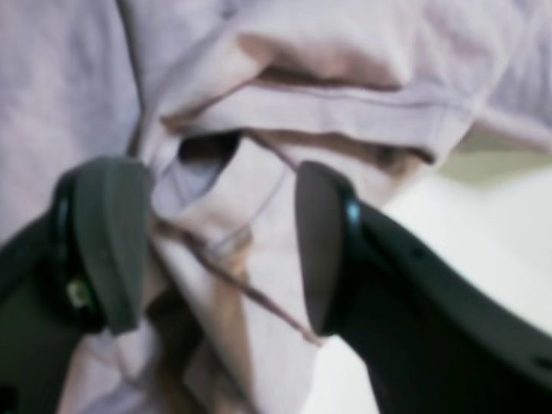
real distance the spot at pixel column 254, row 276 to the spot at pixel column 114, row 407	7.7 cm
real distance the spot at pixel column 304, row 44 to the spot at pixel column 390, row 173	6.6 cm
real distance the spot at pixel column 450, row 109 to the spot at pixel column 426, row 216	7.3 cm
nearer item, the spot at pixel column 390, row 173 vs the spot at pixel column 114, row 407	The spot at pixel column 114, row 407
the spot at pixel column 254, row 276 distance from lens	15.4 cm
